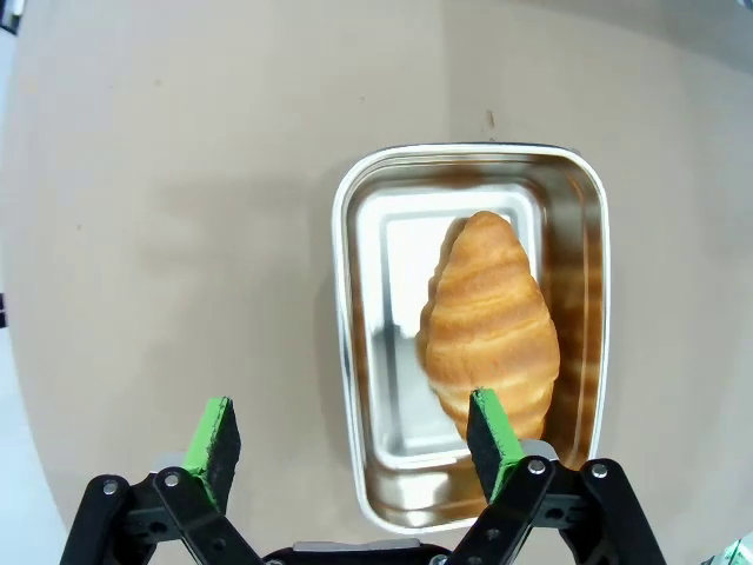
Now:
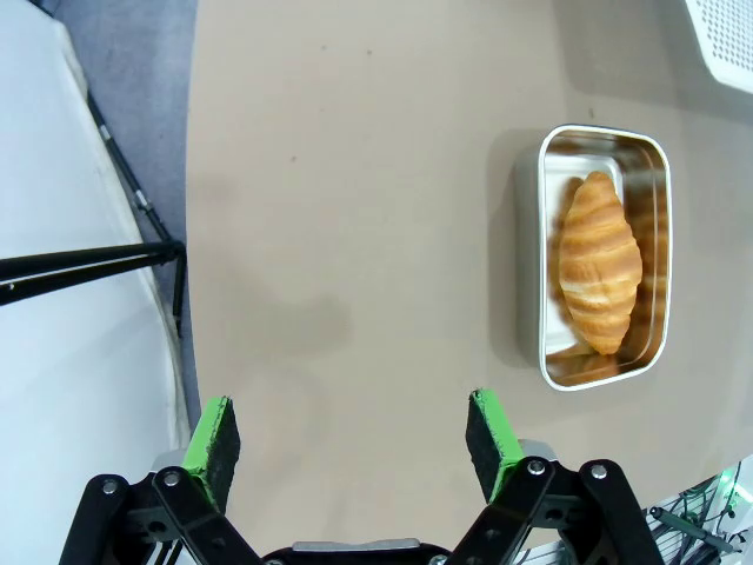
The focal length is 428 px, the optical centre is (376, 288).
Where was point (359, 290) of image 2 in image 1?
[159, 381]
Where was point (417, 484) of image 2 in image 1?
out of view
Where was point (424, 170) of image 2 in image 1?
[221, 229]
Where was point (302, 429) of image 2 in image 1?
hidden
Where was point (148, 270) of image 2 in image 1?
hidden
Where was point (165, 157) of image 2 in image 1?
hidden
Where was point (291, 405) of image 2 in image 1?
hidden
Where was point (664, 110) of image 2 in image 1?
[620, 103]
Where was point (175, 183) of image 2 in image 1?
hidden
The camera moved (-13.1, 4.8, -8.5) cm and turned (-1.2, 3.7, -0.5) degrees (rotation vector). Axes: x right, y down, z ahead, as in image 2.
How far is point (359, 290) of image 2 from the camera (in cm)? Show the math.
Match in image 1: (159, 381)
Lens distortion: too large to triangulate
Estimated depth ≈ 30.4 cm
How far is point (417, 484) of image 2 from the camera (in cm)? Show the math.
Match in image 1: out of view, so can't triangulate
Estimated depth ≈ 33.6 cm
